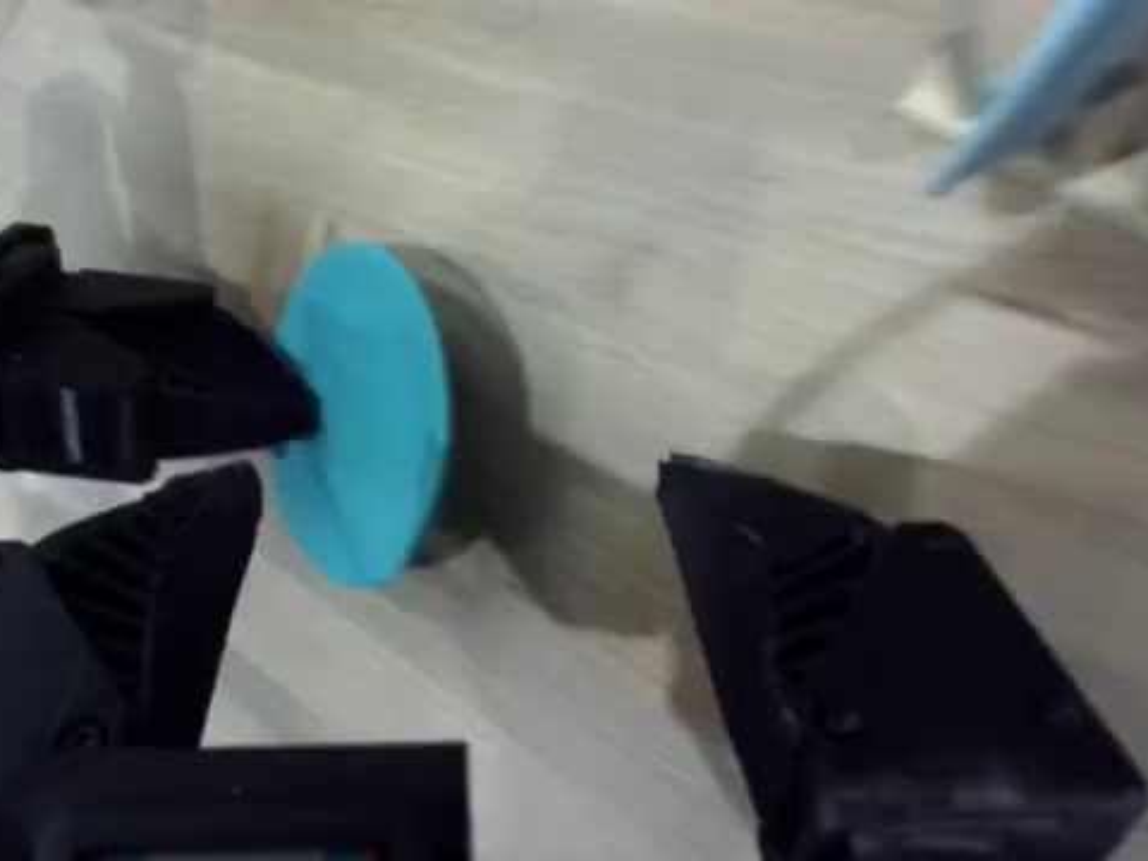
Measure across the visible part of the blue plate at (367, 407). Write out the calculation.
Actual size ~ 11.2 cm
Opposite edges: (353, 587), (371, 245)
Apparent size = sqrt((371 - 353)**2 + (587 - 245)**2) = 342 px
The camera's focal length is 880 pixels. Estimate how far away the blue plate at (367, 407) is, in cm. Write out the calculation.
Distance from the camera = focal length * actual size / apparent size = 880 * 11.2 / 342 = 28.8 cm
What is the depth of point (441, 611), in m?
0.306
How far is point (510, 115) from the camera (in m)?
0.279
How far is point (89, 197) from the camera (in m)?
0.401
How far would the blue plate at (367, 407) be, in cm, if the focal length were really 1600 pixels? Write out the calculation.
Distance from the camera = focal length * actual size / apparent size = 1600 * 11.2 / 342 = 52.4 cm
